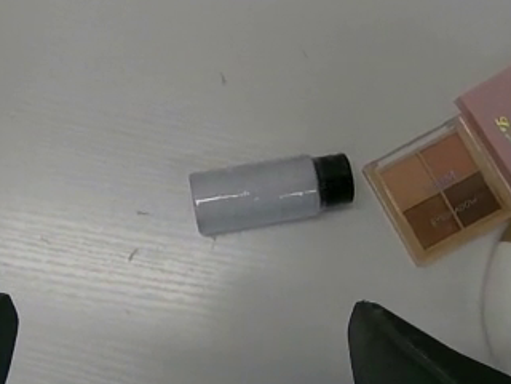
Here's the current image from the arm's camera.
How far apart are the fingertips and the pink compact at (463, 178)? Measure in centimetres. Leave out the unit.
=> 27.8
How far ahead of your fingertips is the black cap, counting only the way the gripper faces? Measure in centimetres. Leave out the unit.
=> 16.7
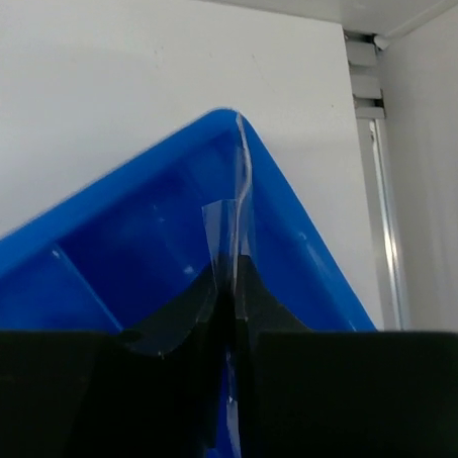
How far apart are the fingertips and the blue bin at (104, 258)? Measure in centimetres. Leave out the unit.
=> 9.5
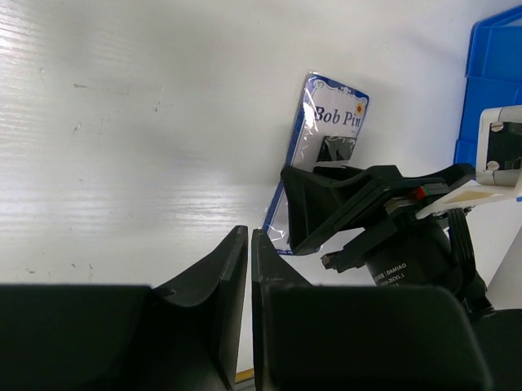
How far apart are the fingertips and the blue bin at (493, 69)? Measure in centimetres. Leave out the unit.
=> 34.5
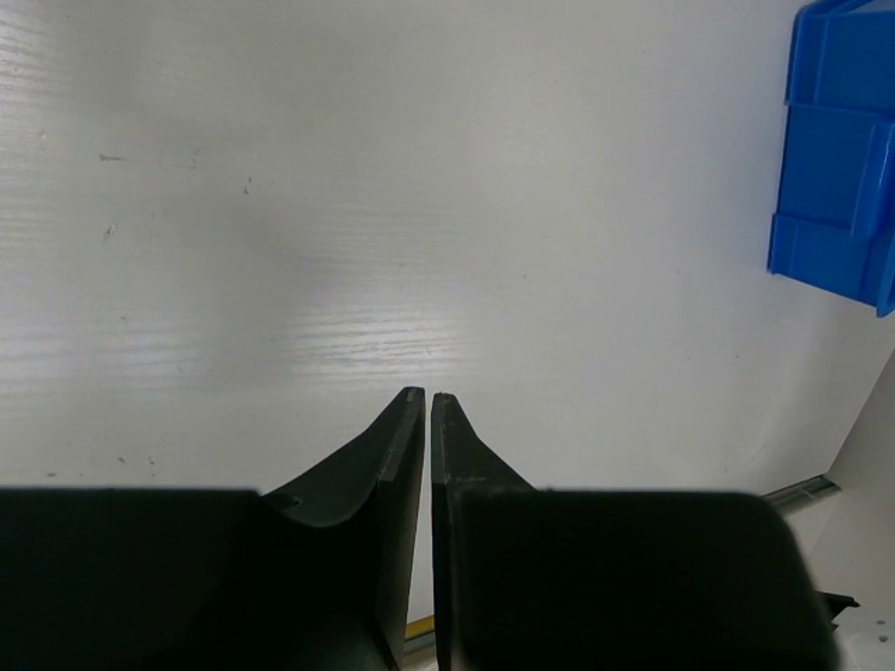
How far apart are the fingertips and the blue bin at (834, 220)? Measure in centimetres. Leave out the unit.
=> 35.6
